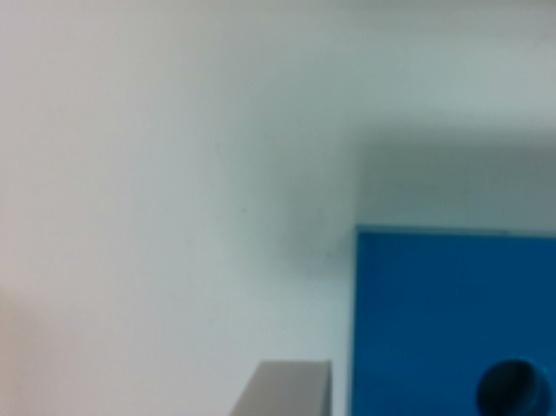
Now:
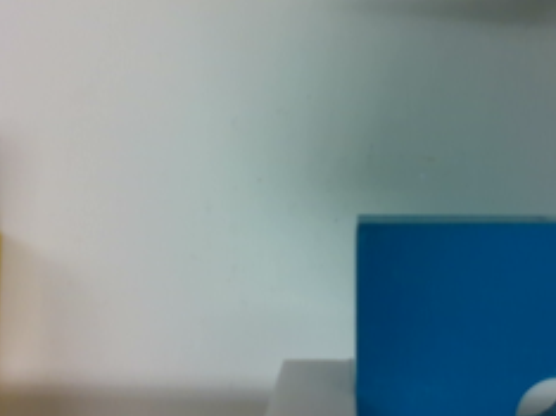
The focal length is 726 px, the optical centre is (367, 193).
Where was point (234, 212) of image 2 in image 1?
[222, 247]
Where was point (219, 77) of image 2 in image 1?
[205, 100]
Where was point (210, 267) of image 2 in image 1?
[196, 306]
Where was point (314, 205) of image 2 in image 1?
[309, 238]
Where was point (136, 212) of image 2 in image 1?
[116, 248]
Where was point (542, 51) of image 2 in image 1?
[555, 70]
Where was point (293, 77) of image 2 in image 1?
[285, 100]
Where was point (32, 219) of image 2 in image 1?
[3, 256]
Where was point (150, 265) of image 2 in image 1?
[132, 304]
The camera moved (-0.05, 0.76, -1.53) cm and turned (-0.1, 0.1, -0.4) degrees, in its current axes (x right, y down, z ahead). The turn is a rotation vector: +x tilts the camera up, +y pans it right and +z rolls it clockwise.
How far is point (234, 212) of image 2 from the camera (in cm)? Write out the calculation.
In image 1: (222, 247)
Lens distortion: small
Without the rotation = (222, 247) rotated by (0.1, -0.1, 0.4) degrees = (220, 245)
Shift in y = 245 − 212 = 33 px
Pixels from centre = 245 − 193 = 52 px
Depth = (focal length × move down − pixels from centre × move ahead) ÷ shift = (726 × 0.76 − 52 × (-1.53)) ÷ 33 = (551.76 − (-79.56)) ÷ 33 = 631.32 ÷ 33 = 19.1 cm
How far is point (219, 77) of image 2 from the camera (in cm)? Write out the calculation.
In image 1: (205, 100)
Lens distortion: small
Without the rotation = (205, 100) rotated by (0.1, -0.1, 0.4) degrees = (204, 98)
Shift in y = 98 − 77 = 21 px
Pixels from centre = 98 − 193 = -95 px
Depth = (focal length × move down − pixels from centre × move ahead) ÷ shift = (726 × 0.76 − (-95) × (-1.53)) ÷ 21 = (551.76 − 145.35) ÷ 21 = 406.41 ÷ 21 = 19.4 cm
